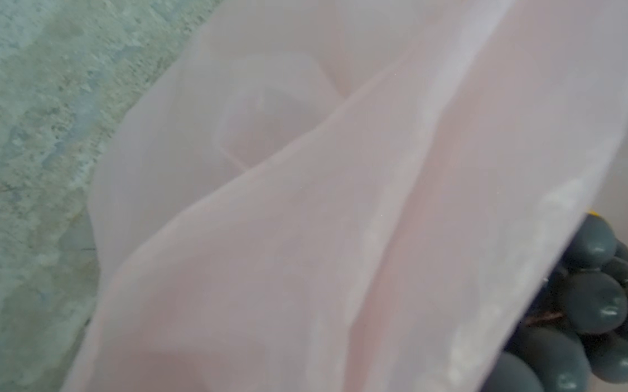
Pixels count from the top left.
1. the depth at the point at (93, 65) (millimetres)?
About 131 millimetres.
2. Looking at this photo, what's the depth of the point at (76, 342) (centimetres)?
Maybe 10.8 centimetres.
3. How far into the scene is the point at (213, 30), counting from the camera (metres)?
About 0.153 metres from the camera.
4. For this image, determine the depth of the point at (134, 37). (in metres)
I'd estimate 0.140 metres.
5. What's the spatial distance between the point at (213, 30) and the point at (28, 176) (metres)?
Straight line: 0.081 metres.
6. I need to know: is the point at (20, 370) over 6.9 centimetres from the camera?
yes
